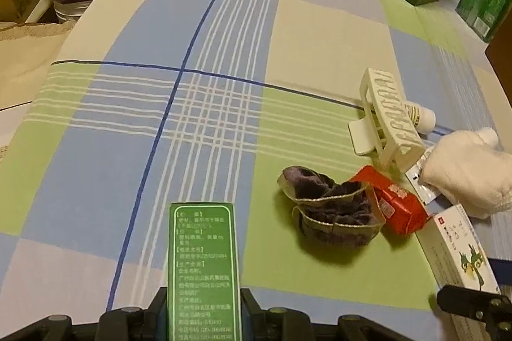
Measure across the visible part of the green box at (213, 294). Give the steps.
Physical size ≈ 2.8 cm
Edge pixels: (167, 295), (239, 294)
Size in pixels = sqrt((239 - 167)^2 + (295 - 294)^2) = 72 px
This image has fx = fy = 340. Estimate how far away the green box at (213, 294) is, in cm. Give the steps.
Depth = focal length * physical size / size in pixels = 340 * 2.8 / 72 = 13.2 cm
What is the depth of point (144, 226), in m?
0.212
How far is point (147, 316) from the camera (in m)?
0.112
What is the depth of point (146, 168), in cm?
23.1
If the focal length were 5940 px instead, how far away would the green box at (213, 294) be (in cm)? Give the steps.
Depth = focal length * physical size / size in pixels = 5940 * 2.8 / 72 = 231.0 cm
